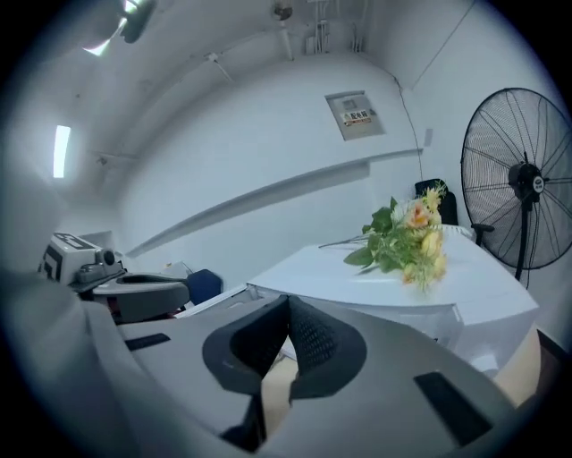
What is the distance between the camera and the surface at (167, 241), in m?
Around 1.69 m.

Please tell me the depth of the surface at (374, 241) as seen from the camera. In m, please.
0.18 m or so.

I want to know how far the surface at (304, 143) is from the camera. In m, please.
About 1.11 m from the camera.

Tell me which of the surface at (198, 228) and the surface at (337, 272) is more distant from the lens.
I think the surface at (198, 228).

